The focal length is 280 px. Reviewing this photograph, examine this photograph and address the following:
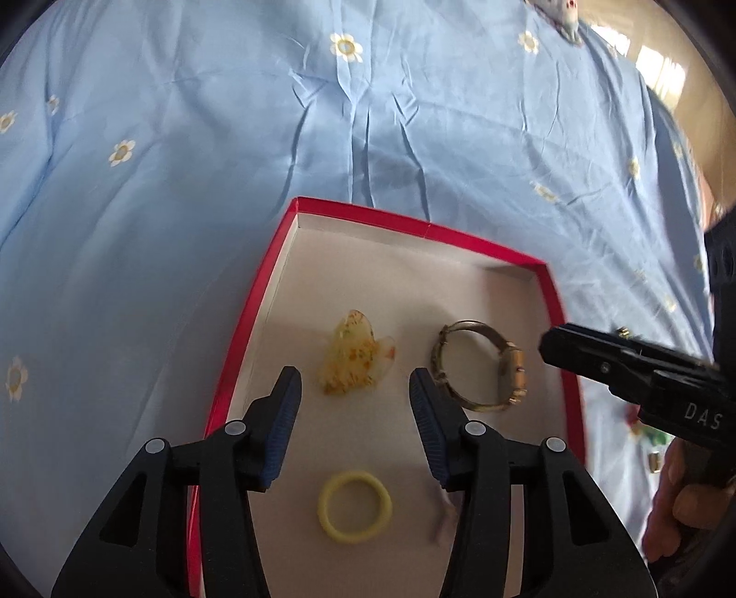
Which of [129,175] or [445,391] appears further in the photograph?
[129,175]

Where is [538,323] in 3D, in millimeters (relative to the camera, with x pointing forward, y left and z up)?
(190, -145, -17)

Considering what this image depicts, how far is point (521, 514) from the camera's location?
0.112 m

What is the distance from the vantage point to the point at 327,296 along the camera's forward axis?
6.98 inches

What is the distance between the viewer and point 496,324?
0.610ft

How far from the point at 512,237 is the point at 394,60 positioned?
27.8 cm

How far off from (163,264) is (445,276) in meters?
0.218

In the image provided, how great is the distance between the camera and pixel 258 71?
0.820 ft

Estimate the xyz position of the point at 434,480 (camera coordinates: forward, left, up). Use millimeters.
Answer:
(126, -42, -96)

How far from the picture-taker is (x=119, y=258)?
0.181 m

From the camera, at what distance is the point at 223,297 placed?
0.163 meters

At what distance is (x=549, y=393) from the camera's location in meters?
0.159

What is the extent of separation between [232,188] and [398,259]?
0.178 metres

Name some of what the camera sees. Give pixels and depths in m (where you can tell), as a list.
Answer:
- box (368,216): 0.192 m
- hair tie (355,506)
- hair clip (354,357): 0.135 m

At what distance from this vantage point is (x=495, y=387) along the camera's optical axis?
160 mm

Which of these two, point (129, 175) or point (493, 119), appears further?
point (493, 119)

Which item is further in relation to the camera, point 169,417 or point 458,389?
point 458,389

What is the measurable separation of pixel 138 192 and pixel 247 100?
17.0 centimetres
